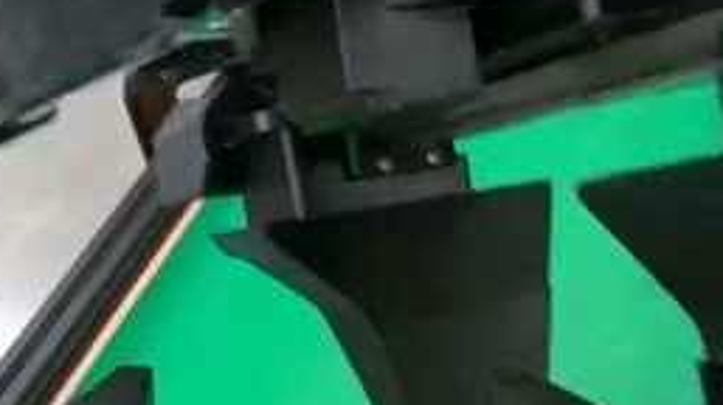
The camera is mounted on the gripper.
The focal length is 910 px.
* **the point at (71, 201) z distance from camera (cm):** 156.1
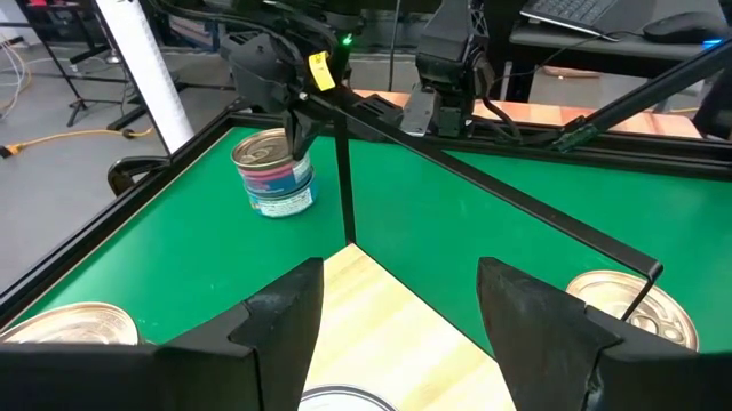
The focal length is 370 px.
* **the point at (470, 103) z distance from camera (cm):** 50.3
